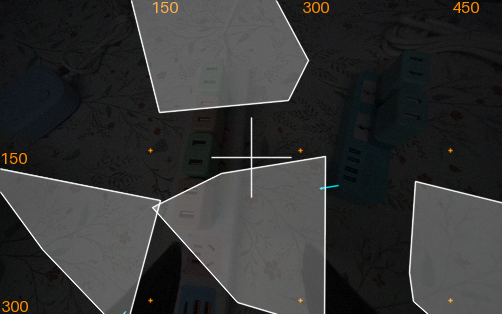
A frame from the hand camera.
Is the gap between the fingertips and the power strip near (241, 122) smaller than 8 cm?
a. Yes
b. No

b.

